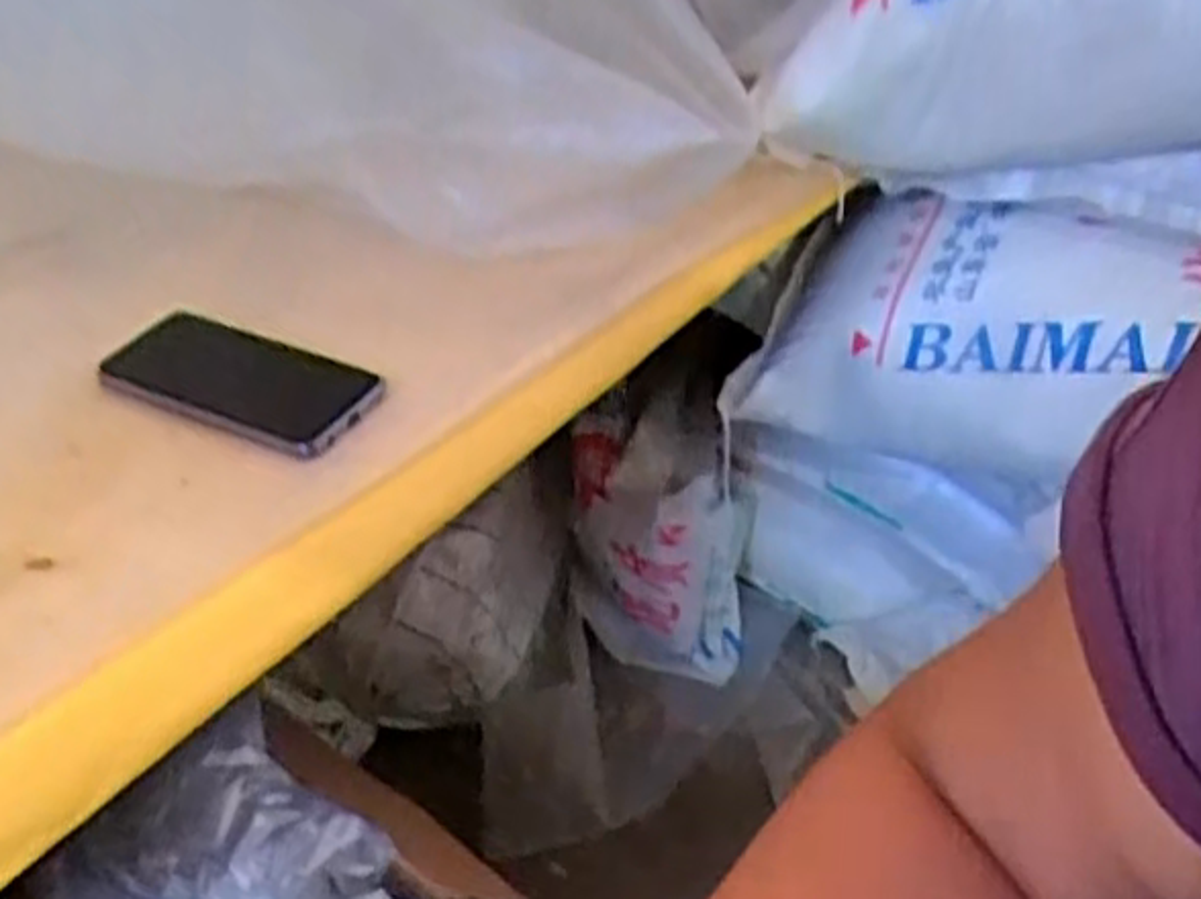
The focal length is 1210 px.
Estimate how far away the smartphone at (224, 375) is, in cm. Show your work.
Edge pixels: (124, 344), (357, 422)
Real span parallel to the image plane ~ 14.6 cm
Span in the image = sqrt((357 - 124)**2 + (422 - 344)**2) = 246 px
Depth = focal length * real span / span in the image = 1210 * 14.6 / 246 = 71.8 cm
